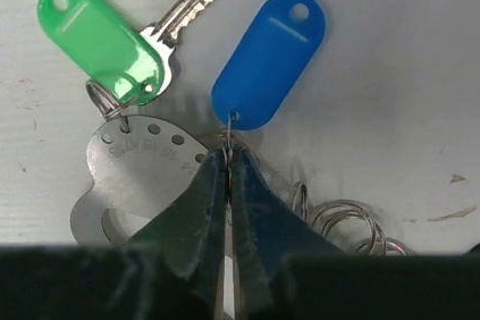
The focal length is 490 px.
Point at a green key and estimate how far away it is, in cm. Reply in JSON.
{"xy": [83, 26], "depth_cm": 15.9}
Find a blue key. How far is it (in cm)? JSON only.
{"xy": [280, 41], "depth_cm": 15.2}
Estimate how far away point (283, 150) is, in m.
0.176
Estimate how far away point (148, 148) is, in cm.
16.9
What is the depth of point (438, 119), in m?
0.167
